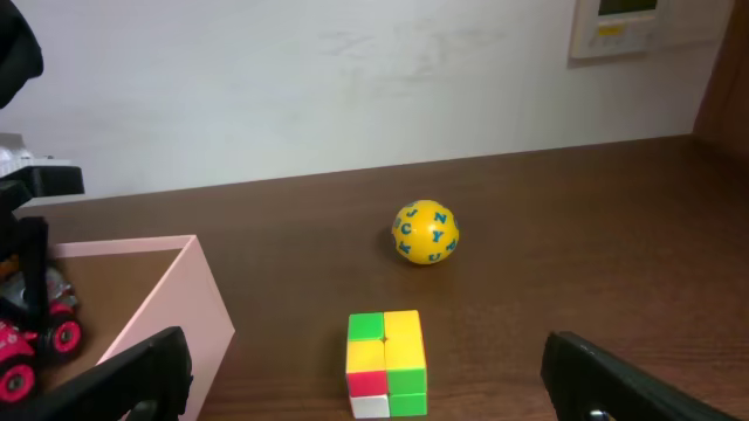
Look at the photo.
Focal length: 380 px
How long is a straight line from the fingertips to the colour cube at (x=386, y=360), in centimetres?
Estimated at 15.1 cm.
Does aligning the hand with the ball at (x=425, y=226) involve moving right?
Yes.
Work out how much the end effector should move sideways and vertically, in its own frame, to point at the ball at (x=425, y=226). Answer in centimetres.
To center the ball at (x=425, y=226) on the tool axis, the gripper moves 4.9 cm to the right and 9.1 cm down.
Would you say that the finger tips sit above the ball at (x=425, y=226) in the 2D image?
No.
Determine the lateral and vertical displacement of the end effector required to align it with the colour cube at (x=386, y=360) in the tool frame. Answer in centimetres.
It's 0.9 cm to the right and 11.1 cm down.
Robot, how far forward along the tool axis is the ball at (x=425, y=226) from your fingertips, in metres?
Something like 0.246 m.
